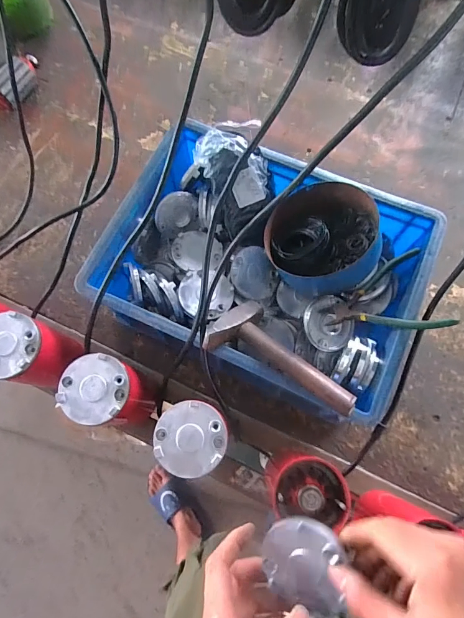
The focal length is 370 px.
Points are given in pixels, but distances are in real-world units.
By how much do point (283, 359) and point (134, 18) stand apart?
0.874m

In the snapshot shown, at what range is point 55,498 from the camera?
4.186 feet

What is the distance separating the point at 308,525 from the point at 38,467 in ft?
4.410

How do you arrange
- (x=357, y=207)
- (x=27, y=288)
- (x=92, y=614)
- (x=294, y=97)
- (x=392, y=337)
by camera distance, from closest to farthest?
(x=392, y=337), (x=357, y=207), (x=27, y=288), (x=294, y=97), (x=92, y=614)

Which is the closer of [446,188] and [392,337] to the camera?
[392,337]

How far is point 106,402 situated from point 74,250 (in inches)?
13.71

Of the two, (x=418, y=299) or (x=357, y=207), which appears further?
(x=357, y=207)

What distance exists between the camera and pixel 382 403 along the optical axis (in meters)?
0.420

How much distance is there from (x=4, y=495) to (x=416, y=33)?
1.815 metres

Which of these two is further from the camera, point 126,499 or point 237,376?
point 126,499

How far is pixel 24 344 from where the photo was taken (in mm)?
418

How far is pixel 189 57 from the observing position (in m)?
0.791

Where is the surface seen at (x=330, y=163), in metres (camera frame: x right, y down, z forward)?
(0.183, -0.270, 0.684)

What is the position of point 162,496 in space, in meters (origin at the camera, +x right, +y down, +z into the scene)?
(-0.227, 0.614, 1.209)

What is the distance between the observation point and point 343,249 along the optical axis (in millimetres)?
501

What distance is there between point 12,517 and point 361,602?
1432mm

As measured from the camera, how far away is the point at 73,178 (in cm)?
69.4

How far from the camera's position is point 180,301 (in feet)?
1.634

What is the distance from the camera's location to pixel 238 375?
571mm

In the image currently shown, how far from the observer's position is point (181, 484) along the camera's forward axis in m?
1.218

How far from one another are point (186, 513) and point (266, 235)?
104.6 cm

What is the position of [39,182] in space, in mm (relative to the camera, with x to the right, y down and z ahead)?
(-352, -231, 675)

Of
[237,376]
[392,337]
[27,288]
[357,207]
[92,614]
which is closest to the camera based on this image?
[392,337]
